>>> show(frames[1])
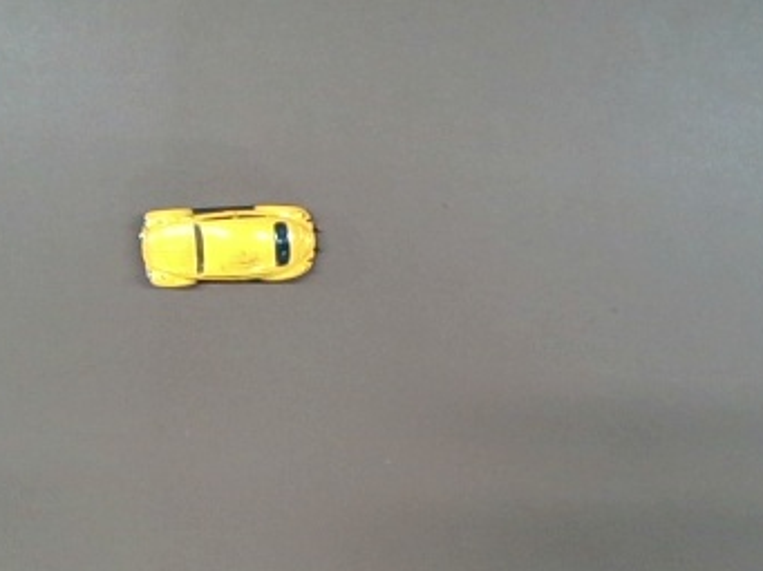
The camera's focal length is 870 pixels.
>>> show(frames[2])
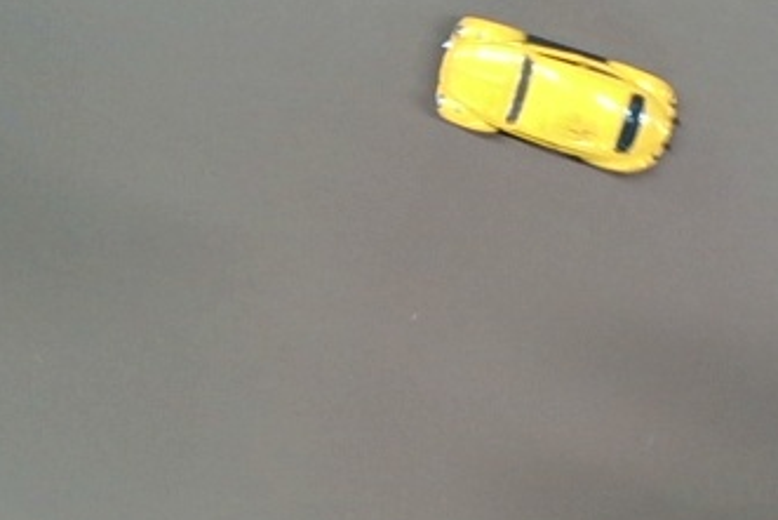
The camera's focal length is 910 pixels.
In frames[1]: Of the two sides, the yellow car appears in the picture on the left.
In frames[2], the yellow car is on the right.
